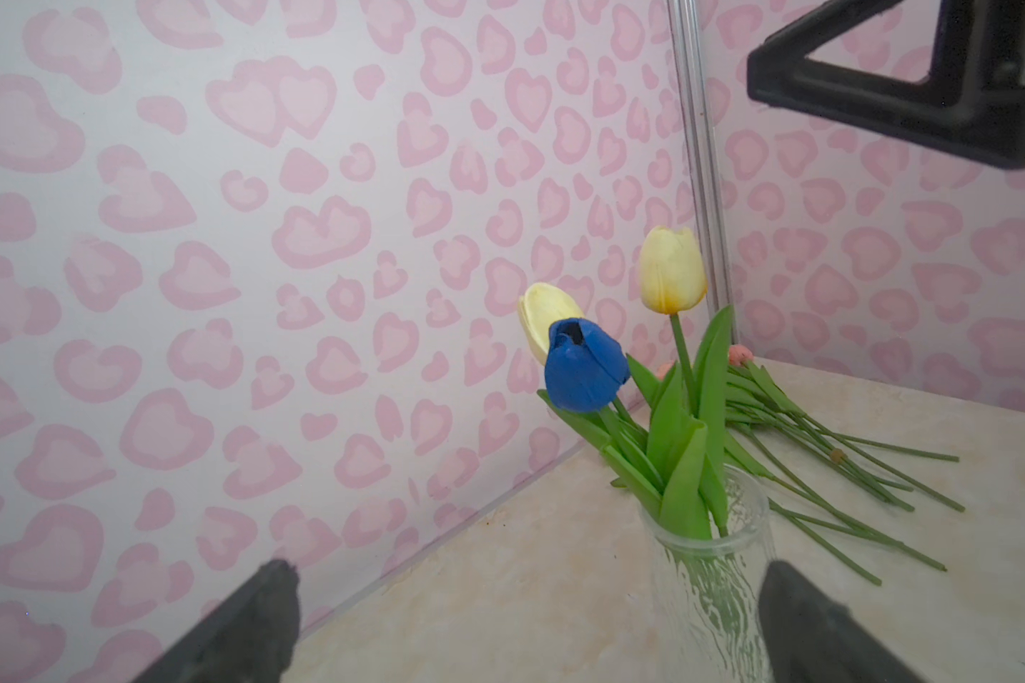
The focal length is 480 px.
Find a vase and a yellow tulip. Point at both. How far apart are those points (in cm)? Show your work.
Vase: pixel (705, 574), depth ≈ 24.2 cm
Yellow tulip: pixel (671, 258), depth ≈ 24.9 cm
Gap across the image ≈ 15.1 cm
Depth gap = 24.9 - 24.2 = 0.7 cm
Distance = √(gap across the image² + depth gap²) = √(15.1² + 0.7²) = 15.1 cm
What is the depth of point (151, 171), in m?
0.43
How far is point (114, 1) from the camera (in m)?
0.41
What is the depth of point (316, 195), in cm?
51.0
